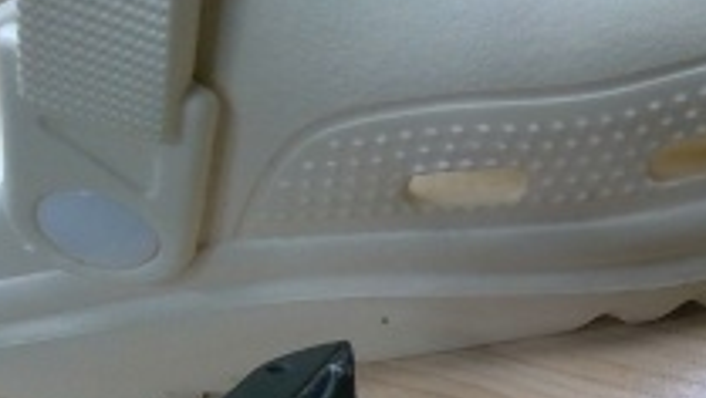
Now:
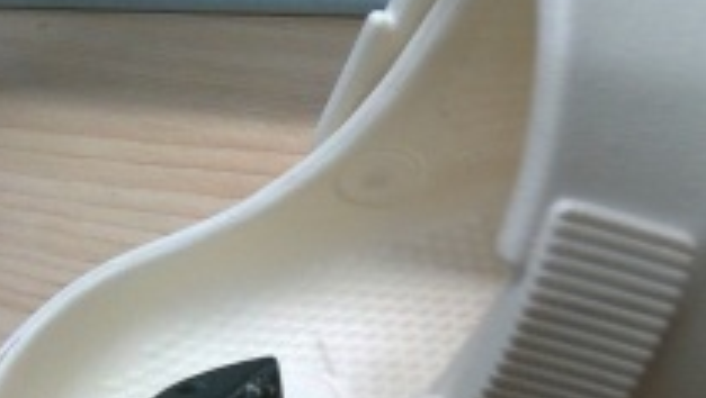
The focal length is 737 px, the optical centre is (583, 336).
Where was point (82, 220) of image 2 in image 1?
hidden
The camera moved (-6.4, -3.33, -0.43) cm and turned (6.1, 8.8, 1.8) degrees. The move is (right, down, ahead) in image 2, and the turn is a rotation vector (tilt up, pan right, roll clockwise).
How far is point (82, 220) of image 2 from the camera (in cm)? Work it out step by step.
In image 1: hidden, so can't triangulate
Depth by eye ≈ 24.5 cm
